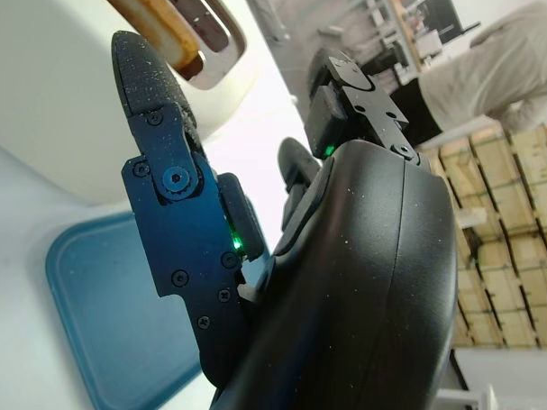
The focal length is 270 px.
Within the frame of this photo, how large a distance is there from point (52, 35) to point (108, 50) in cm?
2.7

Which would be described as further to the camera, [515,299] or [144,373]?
[515,299]

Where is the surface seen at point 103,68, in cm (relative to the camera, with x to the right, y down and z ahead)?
(-8.2, -6.6, 12.5)

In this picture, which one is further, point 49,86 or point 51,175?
point 51,175

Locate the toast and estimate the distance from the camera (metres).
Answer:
[156, 19], 0.128 metres

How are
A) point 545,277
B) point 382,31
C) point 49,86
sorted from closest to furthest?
1. point 49,86
2. point 545,277
3. point 382,31

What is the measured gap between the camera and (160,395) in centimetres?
22.6

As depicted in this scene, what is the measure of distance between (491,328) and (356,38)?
304.1 cm

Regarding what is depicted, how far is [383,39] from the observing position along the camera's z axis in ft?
8.533

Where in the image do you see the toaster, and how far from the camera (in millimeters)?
[57, 100], 147 millimeters

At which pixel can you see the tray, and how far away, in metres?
[120,344], 0.218 metres

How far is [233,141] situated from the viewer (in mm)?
405

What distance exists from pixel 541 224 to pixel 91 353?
9.825 ft

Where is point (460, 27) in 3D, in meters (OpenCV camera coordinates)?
(1.595, -1.512, 2.314)

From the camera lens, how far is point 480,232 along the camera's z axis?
2.415m

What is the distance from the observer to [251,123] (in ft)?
1.481

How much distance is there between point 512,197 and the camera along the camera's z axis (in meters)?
2.239

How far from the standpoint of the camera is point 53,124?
163mm

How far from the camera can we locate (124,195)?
0.214 meters

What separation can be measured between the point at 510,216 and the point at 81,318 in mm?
2946
